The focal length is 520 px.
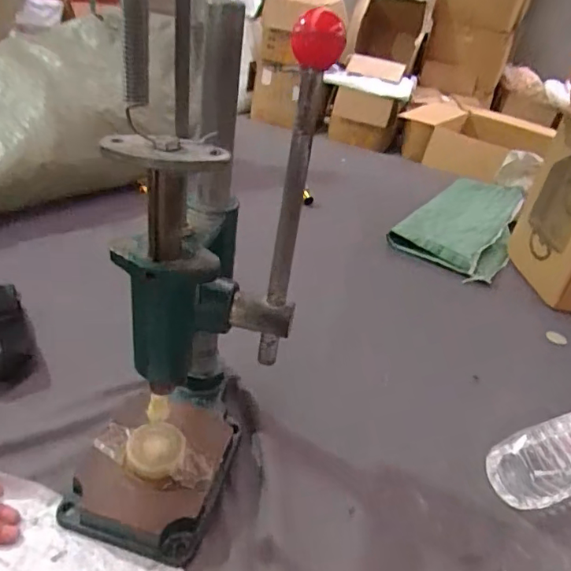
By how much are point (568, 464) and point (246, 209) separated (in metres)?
0.705

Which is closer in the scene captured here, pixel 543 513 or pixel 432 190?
pixel 543 513

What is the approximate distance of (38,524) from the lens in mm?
427

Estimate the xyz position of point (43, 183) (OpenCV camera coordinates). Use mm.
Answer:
(-387, -164, 811)

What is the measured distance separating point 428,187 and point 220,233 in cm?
88.6

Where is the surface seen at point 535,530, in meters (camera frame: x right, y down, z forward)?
(0.226, 0.220, 0.484)

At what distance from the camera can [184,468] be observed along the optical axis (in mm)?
442

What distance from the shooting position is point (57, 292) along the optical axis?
0.800 metres

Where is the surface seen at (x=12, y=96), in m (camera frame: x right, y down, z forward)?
(-0.445, -0.308, 0.815)

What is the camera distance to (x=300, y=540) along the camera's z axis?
1.474 feet

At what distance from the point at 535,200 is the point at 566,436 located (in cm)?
45.9

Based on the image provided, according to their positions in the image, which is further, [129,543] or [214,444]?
[214,444]

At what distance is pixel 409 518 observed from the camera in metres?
0.486

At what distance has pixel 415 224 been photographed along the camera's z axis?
0.919m

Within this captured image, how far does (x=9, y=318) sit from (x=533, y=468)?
572 mm

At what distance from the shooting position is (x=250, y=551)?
0.433 metres

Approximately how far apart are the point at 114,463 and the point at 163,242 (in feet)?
0.740

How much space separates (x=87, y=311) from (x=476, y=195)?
77.7 centimetres

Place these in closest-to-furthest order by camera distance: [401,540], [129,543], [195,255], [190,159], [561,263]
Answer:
[190,159] → [195,255] → [129,543] → [401,540] → [561,263]

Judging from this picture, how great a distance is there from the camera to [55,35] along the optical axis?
36.96 inches

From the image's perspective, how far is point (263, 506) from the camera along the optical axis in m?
0.467

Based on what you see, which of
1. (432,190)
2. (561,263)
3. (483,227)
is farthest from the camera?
(432,190)
